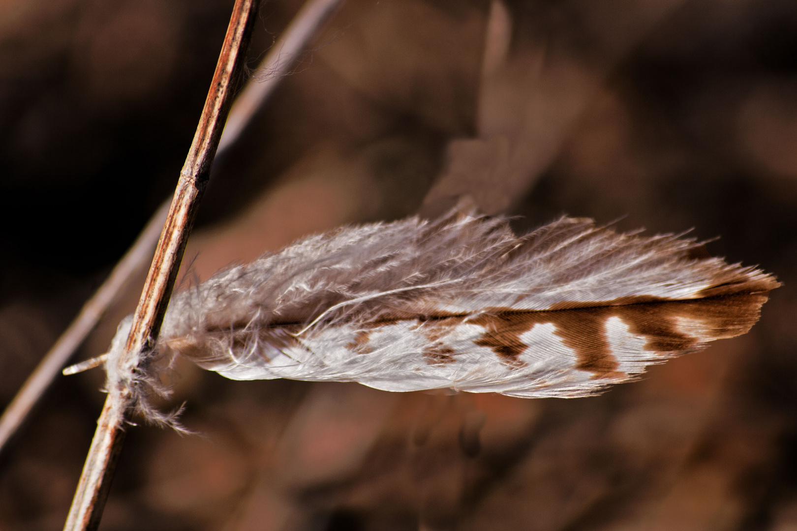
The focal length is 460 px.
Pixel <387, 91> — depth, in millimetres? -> 59
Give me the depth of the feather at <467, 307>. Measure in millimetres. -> 48
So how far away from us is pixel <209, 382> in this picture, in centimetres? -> 5.9
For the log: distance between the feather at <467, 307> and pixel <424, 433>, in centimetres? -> 2.3
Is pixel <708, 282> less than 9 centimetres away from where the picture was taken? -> yes
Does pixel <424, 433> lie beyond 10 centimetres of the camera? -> no
